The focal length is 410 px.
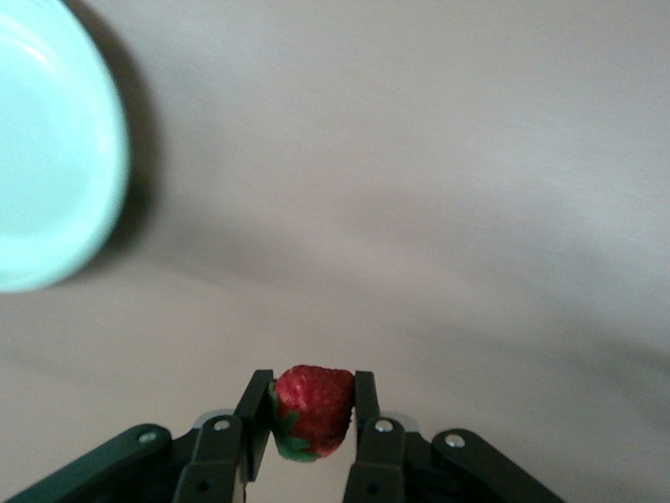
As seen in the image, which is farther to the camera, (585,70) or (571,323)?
(571,323)

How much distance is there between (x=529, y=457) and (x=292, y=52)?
333mm

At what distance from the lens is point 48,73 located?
238 mm

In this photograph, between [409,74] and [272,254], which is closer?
[409,74]

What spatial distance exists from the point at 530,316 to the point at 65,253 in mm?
310

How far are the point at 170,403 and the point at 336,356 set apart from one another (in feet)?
0.442

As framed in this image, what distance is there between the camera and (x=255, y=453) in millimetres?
128

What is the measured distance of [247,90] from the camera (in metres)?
0.244

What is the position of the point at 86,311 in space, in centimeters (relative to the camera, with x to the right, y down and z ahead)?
(-18.1, 4.0, 28.9)

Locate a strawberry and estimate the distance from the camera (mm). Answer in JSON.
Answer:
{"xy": [312, 409], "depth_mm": 131}

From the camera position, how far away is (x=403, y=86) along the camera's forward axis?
24.0 cm

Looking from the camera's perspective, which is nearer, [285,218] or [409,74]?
[409,74]

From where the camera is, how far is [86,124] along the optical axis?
0.244 m

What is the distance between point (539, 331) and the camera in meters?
0.280

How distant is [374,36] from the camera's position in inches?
9.19

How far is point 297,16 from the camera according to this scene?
0.232 metres

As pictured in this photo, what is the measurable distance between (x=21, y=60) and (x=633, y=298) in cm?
41.3

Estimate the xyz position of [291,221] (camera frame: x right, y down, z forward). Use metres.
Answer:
(-0.030, -0.022, 0.265)
